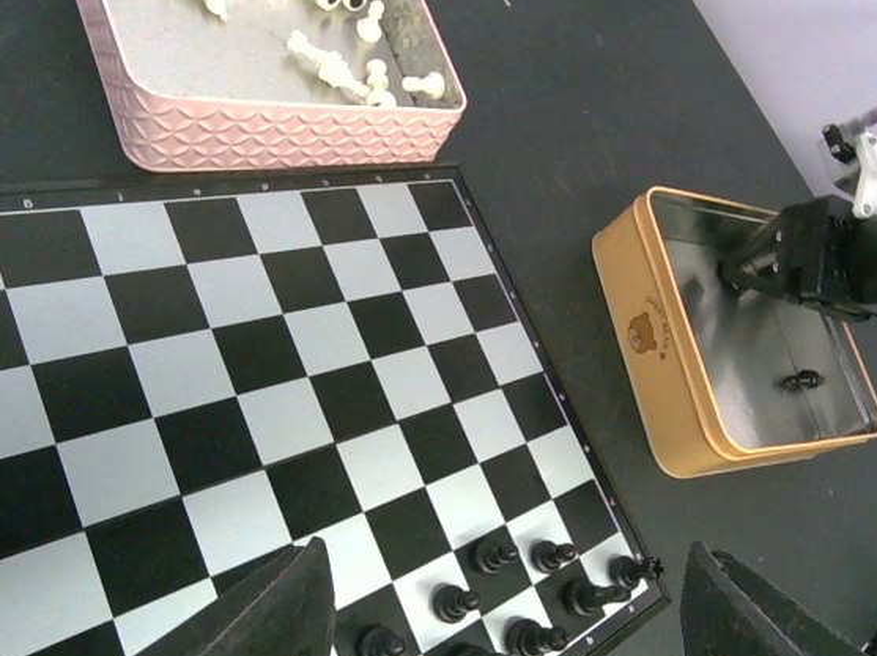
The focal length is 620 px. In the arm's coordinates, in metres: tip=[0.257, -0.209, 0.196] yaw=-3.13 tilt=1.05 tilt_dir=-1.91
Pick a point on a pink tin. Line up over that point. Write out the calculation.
Pink tin: pixel (284, 137)
Spot straight below the gripper: (275, 649)
Offset right in the picture ≈ -0.041 m
Offset up in the picture ≈ 0.226 m
Picture right, in the arm's axes = (cos(yaw), sin(yaw)) = (cos(-3.13), sin(-3.13)) = (-1.000, -0.012)
Picture up, in the arm's axes = (-sin(yaw), cos(yaw)) = (0.012, -1.000)
Move = offset right * picture right + offset up * picture up = -0.041 * (-1.000, -0.012) + 0.226 * (0.012, -1.000) = (0.044, -0.226) m
New position = tip + move = (0.257, -0.209) + (0.044, -0.226) = (0.301, -0.435) m
Distance to move = sqrt(0.044^2 + (-0.226)^2) = 0.230 m
Already lined up (within 0.02 m)? 0.230 >= 0.02, so no
